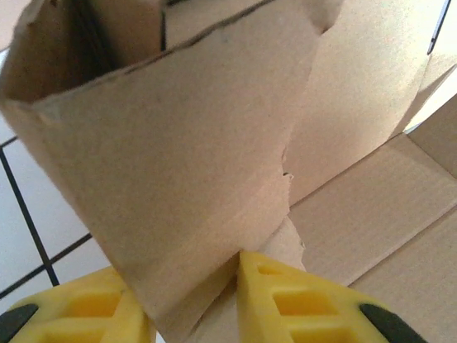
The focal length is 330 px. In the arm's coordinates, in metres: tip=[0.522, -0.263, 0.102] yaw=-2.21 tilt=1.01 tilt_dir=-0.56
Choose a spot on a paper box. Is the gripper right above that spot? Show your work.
Paper box: pixel (176, 133)
Where the gripper would land: (195, 270)
Offset right in the picture ≈ 0.004 m
Offset up in the picture ≈ 0.010 m
Picture right, in the arm's axes = (cos(yaw), sin(yaw)) = (cos(-2.21), sin(-2.21)) = (-0.597, -0.803)
Picture up, in the arm's axes = (-sin(yaw), cos(yaw)) = (0.803, -0.597)
Move = offset right × picture right + offset up × picture up = 0.004 × (-0.597, -0.803) + 0.010 × (0.803, -0.597) = (0.006, -0.009) m
New position = tip + move = (0.522, -0.263) + (0.006, -0.009) = (0.528, -0.272) m
Length of the move = √(0.006² + (-0.009)²) = 0.011 m
Lined up (within 0.02 m)? 0.011 < 0.02, so yes
